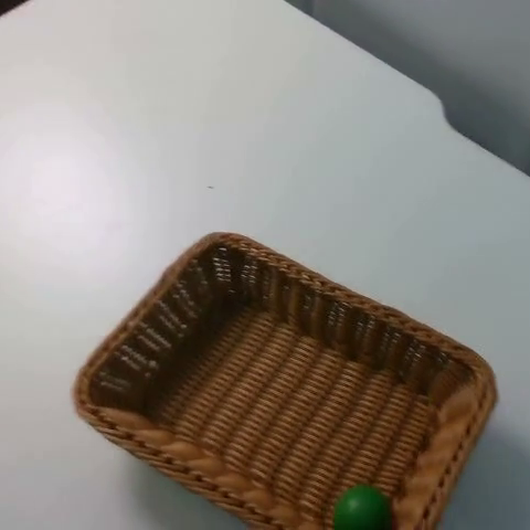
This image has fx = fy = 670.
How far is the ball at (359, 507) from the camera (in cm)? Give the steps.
Actual size ≈ 4.2 cm
Edge pixels: (335, 507), (390, 507)
Apparent size = 390 - 335 = 55 px
Distance = focal length · actual size / apparent size = 670 · 4.2 / 55 = 51.2 cm
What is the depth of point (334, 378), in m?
0.594
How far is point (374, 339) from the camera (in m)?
0.575
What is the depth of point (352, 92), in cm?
78.6
